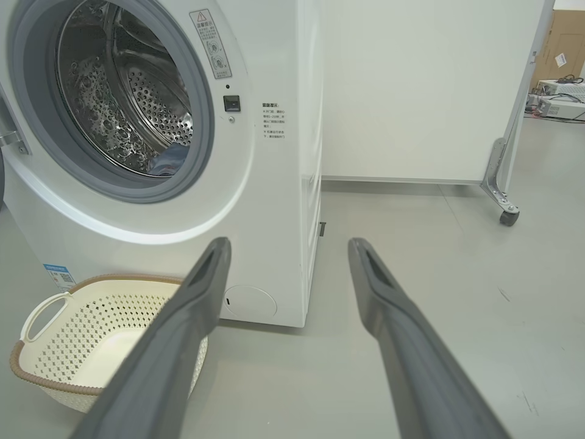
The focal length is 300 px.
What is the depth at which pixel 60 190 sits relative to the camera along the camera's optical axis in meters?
0.487

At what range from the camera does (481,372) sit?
0.495 meters

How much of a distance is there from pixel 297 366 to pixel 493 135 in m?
0.856

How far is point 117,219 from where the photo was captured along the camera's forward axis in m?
0.496

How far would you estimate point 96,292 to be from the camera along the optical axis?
1.733 feet

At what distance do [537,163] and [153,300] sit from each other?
4.973ft

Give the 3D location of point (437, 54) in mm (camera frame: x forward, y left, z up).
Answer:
(822, -381, 433)

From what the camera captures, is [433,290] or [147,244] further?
[433,290]

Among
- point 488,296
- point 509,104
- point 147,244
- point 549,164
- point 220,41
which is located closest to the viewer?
point 220,41

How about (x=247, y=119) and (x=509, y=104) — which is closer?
(x=247, y=119)

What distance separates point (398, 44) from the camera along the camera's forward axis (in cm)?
82.2

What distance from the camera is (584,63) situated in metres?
2.190

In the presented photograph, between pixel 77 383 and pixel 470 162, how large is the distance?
112.6 cm

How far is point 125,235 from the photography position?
1.641ft

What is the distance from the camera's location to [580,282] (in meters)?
0.666

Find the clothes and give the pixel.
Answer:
(171, 162)

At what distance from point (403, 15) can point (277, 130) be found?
2.132 ft

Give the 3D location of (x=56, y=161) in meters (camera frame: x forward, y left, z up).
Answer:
(0.460, 0.377, 0.094)
